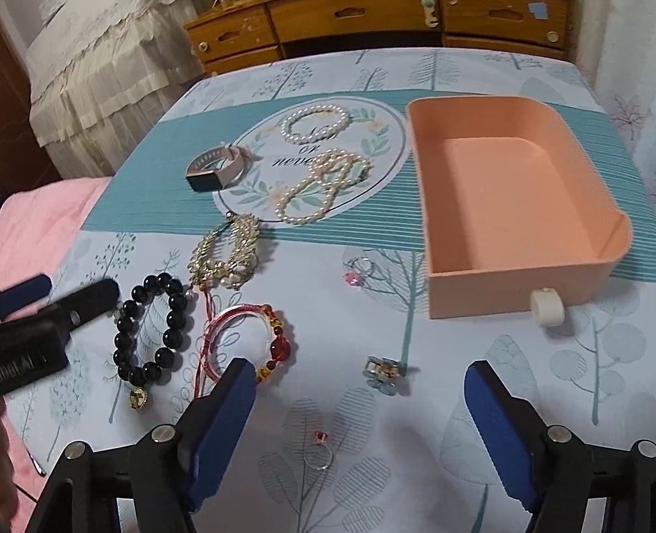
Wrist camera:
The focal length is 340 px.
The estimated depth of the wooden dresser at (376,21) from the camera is 74 centimeters.
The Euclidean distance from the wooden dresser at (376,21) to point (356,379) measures 93 centimeters.
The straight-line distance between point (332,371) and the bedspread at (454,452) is 8 centimeters.
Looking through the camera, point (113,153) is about 137 centimeters away.
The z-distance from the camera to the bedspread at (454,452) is 15 centimeters.
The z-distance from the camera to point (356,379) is 19 centimeters.
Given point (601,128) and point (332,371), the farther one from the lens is point (601,128).
